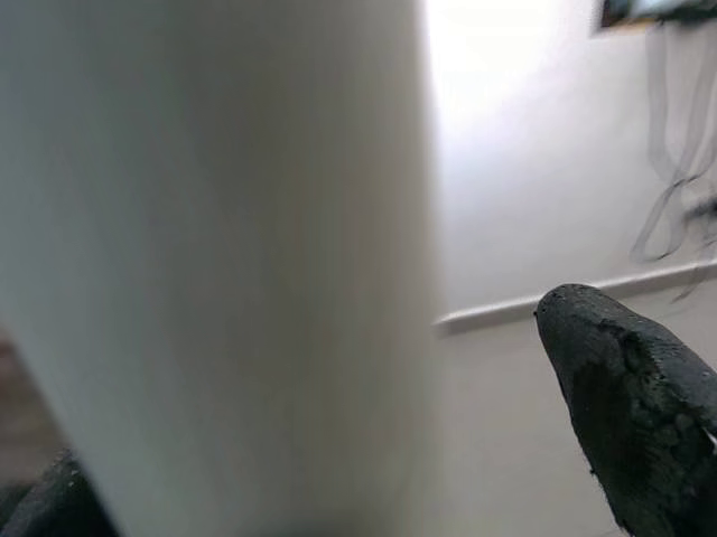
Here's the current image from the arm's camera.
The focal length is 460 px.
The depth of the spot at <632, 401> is 6.5 cm.
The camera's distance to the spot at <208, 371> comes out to 4.9 cm.
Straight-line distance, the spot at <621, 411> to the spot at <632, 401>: 0.3 cm.
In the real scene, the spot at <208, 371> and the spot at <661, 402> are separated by 5.8 cm, point to point.
